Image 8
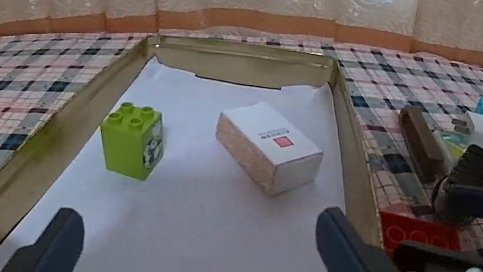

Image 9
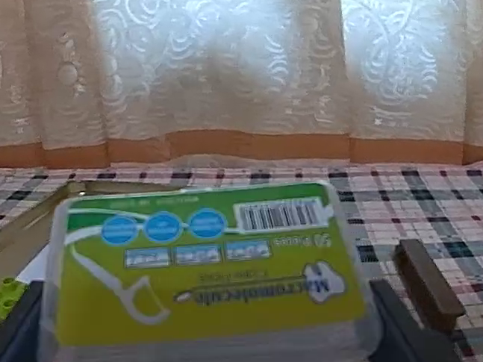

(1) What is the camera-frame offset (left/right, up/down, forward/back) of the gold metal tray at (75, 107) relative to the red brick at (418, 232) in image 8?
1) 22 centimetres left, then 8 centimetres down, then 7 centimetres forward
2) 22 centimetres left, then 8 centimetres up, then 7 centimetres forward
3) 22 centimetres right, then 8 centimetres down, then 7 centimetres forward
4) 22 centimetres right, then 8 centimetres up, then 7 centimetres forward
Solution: 2
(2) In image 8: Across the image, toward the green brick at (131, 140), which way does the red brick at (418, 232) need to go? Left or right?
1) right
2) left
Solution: 2
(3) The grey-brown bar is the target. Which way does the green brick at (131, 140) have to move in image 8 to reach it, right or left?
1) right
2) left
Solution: 1
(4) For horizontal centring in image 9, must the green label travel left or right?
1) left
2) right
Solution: 2
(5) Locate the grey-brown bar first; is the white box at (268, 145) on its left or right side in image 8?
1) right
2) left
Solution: 2
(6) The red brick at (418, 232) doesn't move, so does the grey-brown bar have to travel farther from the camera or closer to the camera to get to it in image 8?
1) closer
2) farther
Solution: 1
